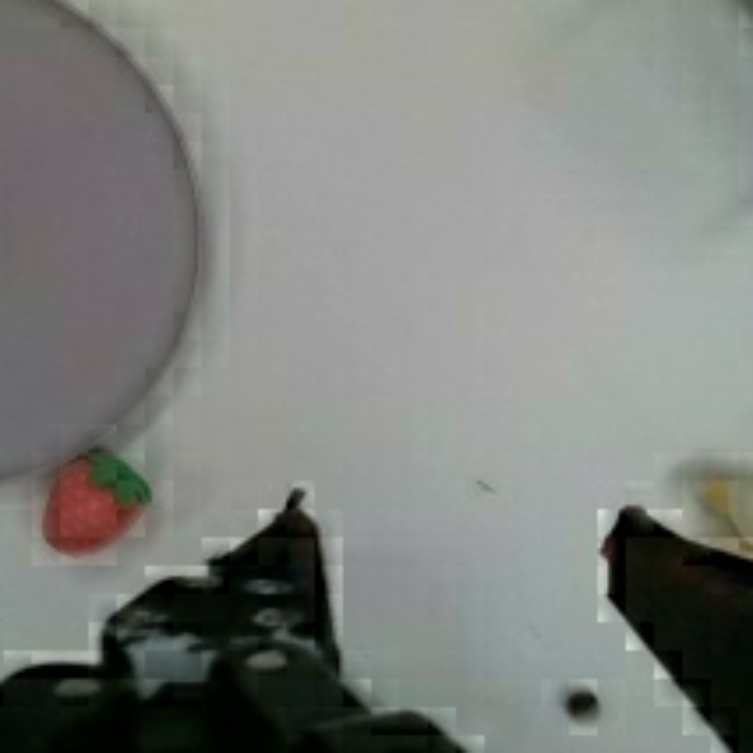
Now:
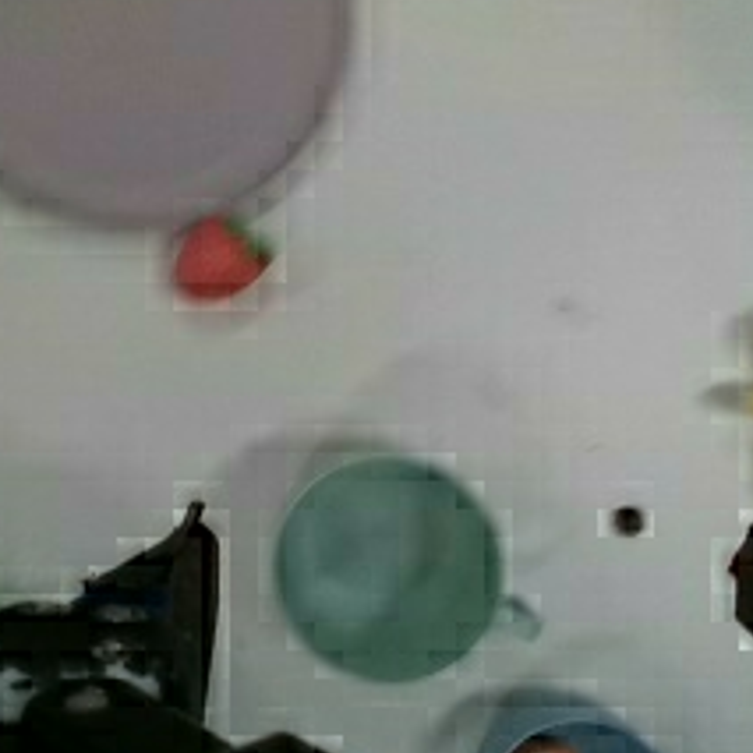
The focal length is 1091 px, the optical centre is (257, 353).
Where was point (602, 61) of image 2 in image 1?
out of view
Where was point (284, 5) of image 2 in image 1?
out of view
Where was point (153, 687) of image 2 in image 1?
on the gripper
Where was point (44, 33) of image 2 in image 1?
out of view
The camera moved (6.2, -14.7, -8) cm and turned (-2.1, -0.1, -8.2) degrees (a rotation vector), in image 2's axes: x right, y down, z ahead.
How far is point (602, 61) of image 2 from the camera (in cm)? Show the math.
Match in image 1: out of view, so can't triangulate
Estimated depth ≈ 60.6 cm
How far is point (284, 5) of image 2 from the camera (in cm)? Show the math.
Match in image 1: out of view, so can't triangulate
Estimated depth ≈ 59.7 cm
